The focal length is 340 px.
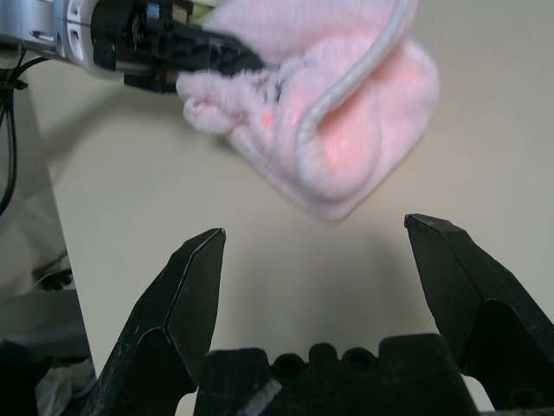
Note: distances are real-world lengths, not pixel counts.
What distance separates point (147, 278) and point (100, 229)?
66 millimetres

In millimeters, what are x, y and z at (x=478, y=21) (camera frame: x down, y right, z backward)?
(-188, 207, -340)

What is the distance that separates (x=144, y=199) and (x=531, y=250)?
0.809 feet

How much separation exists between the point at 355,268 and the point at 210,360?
13.1 cm

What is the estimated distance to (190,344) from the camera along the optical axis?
8.7 centimetres

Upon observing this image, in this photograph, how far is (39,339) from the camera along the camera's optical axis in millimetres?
425

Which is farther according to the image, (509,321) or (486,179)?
(486,179)

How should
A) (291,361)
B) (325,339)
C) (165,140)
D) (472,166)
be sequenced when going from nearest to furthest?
(291,361), (325,339), (472,166), (165,140)

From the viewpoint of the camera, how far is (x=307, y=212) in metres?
0.21

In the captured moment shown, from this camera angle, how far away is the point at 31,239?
48.87 inches

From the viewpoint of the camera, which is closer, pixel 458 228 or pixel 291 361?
pixel 291 361

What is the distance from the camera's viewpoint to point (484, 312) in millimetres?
78

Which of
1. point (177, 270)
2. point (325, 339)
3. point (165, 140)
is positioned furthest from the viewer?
point (165, 140)

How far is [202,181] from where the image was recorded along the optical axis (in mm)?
252

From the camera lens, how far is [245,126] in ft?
0.68

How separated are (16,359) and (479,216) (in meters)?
0.52

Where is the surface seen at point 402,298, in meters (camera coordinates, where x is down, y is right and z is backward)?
(0.045, 0.065, -0.171)

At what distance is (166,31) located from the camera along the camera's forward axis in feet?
0.68

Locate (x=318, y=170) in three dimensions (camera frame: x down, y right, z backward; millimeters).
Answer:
(-19, 23, -170)

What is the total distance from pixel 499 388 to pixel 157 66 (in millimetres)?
235

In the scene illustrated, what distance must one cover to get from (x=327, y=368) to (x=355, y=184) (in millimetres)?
131

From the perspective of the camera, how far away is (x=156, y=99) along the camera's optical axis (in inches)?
13.75

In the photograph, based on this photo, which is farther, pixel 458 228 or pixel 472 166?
pixel 472 166
